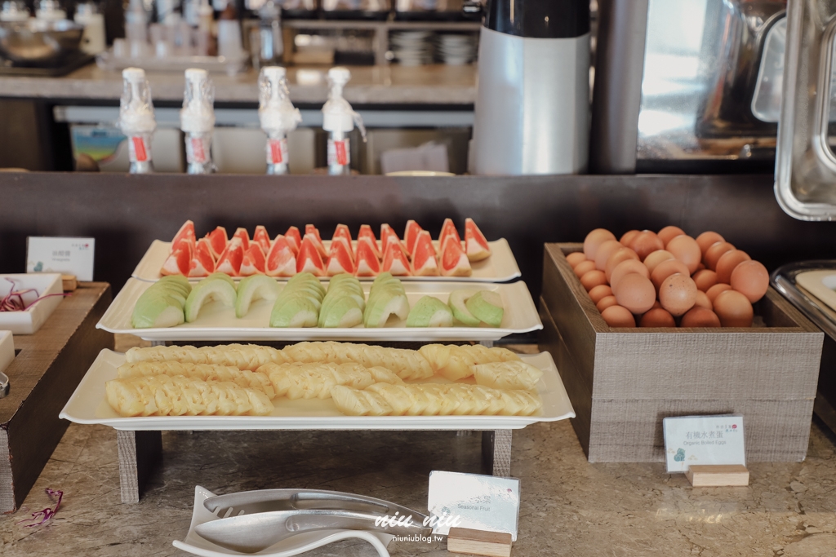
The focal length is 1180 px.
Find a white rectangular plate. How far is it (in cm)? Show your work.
Position in the image: (310, 412)
Endpoints: (64, 408), (573, 412)
Size in pixels = √((573 - 64)² + (412 - 408)²) = 509 px
Physical size ≈ 53.5 cm
Depth = focal length × physical size / size in pixels = 1180 × 53.5 / 509 = 124.0 cm
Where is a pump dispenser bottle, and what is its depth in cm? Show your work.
Position in the image: (340, 123)
Endpoints: (338, 67), (340, 174)
Size in pixels = √((340 - 338)² + (174 - 67)²) = 107 px
Physical size ≈ 15.6 cm
Depth = focal length × physical size / size in pixels = 1180 × 15.6 / 107 = 172.0 cm
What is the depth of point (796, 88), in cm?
150.1
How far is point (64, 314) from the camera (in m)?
1.498
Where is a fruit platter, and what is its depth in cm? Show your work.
Position in the image: (319, 387)
Endpoints: (77, 387), (562, 387)
Size in pixels = 562 - 77 = 485 px
Physical size ≈ 51.9 cm
Depth = focal length × physical size / size in pixels = 1180 × 51.9 / 485 = 126.3 cm
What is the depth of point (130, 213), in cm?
171.3
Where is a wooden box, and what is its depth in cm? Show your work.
Position in the image: (678, 372)
Endpoints: (540, 344), (813, 396)
Size in pixels = √((813 - 540)² + (396 - 344)²) = 278 px
Physical size ≈ 31.8 cm
Depth = focal length × physical size / size in pixels = 1180 × 31.8 / 278 = 135.0 cm
